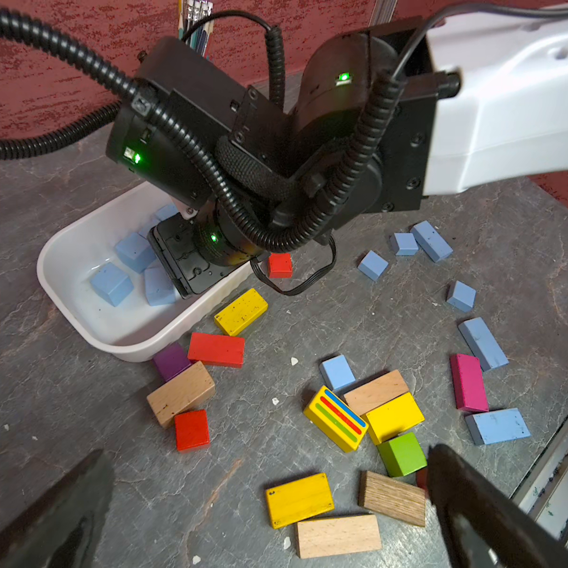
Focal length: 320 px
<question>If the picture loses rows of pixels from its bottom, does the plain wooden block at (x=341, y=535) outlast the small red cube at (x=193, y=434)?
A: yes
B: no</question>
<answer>B</answer>
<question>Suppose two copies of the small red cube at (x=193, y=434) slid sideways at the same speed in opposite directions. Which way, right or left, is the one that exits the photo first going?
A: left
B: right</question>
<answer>A</answer>
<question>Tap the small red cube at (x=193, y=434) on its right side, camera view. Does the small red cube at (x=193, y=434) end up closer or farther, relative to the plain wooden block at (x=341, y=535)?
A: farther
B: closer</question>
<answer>A</answer>
